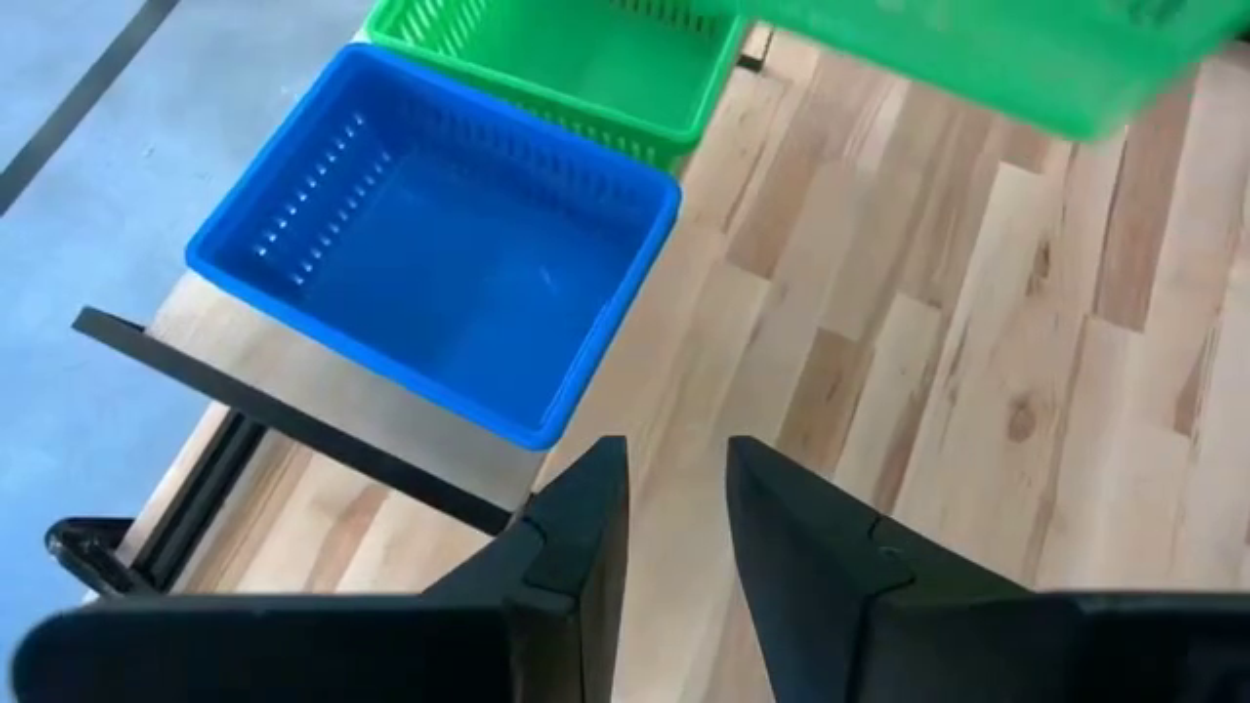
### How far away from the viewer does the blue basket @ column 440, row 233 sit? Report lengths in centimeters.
about 29.8cm

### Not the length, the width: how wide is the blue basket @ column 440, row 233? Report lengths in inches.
about 4.5in

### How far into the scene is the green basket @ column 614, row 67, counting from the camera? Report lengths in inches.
about 13.5in

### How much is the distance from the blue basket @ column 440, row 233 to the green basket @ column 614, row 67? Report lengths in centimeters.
about 13.6cm

